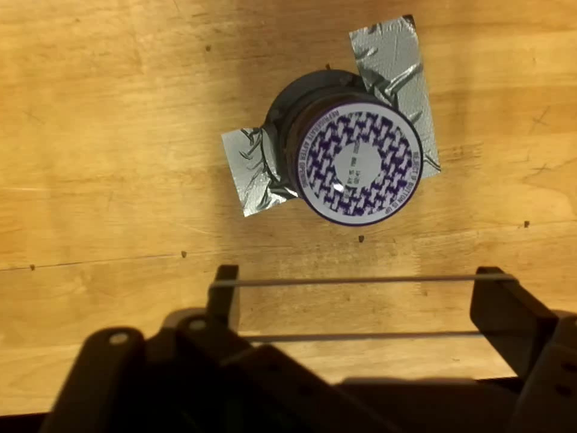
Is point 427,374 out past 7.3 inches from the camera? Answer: Yes.
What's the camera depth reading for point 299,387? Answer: 3.4 inches.
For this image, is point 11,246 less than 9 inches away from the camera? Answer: No.
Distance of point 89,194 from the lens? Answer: 14.3 inches.
